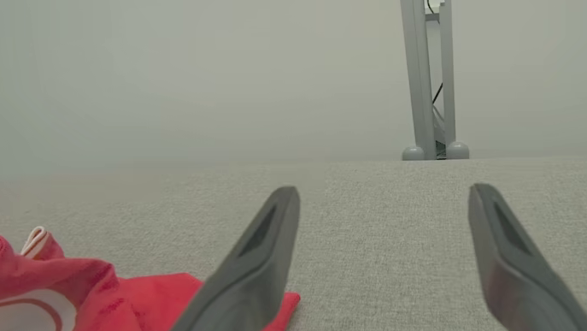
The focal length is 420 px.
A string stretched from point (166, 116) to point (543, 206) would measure 697mm.
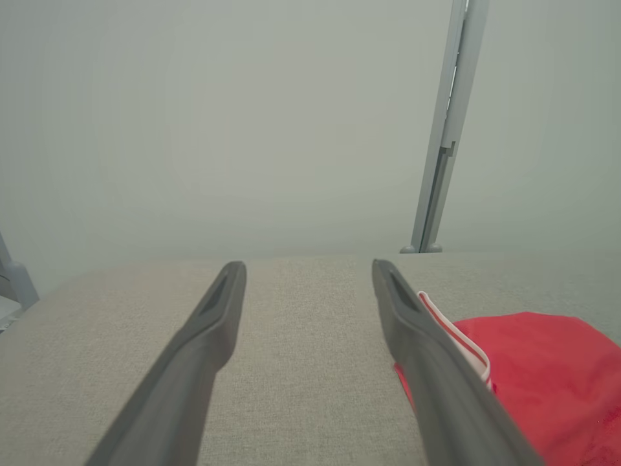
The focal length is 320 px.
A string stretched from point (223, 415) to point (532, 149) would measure 854mm.
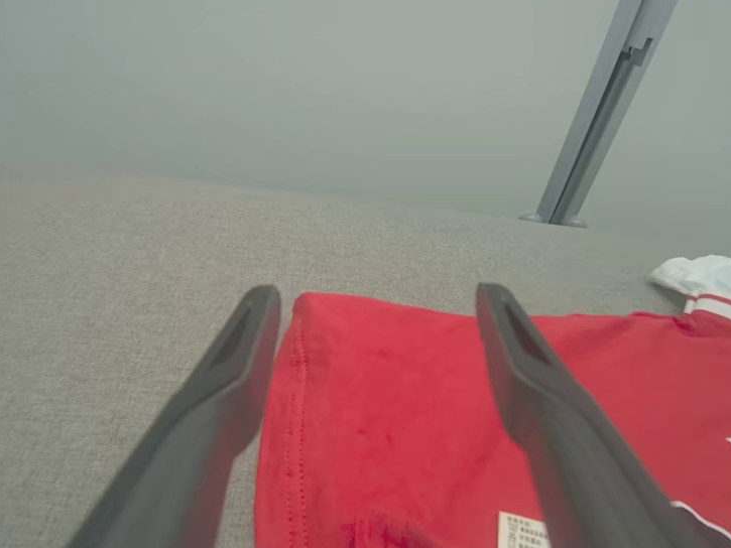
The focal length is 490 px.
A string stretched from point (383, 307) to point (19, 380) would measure 167mm.
